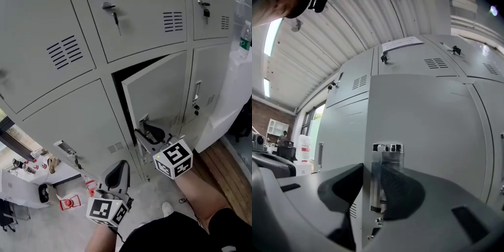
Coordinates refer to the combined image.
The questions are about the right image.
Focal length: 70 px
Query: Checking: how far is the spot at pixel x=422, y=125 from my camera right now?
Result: 5.7 in
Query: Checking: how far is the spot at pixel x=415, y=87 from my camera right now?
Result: 6.9 in
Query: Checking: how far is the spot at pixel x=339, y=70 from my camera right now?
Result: 17.2 in
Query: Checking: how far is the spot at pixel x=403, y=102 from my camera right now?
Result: 7.0 in
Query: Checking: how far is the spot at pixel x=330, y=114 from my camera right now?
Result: 11.4 in
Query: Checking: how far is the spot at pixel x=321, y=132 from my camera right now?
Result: 11.3 in
